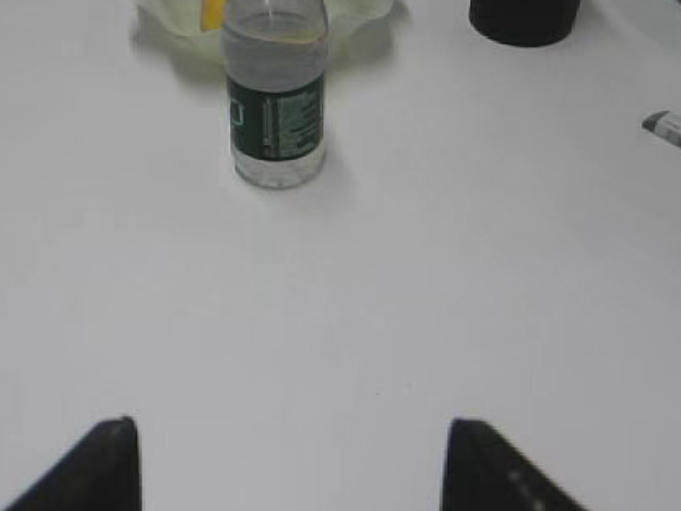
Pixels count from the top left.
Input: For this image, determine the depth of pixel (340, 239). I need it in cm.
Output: It's 47.1 cm away.
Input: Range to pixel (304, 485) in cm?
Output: Approximately 36.7 cm.
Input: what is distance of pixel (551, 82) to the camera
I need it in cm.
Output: 58.0 cm from the camera.
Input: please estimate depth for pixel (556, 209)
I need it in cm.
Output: 49.6 cm.
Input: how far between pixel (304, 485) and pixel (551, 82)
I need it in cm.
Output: That's roughly 35.1 cm.
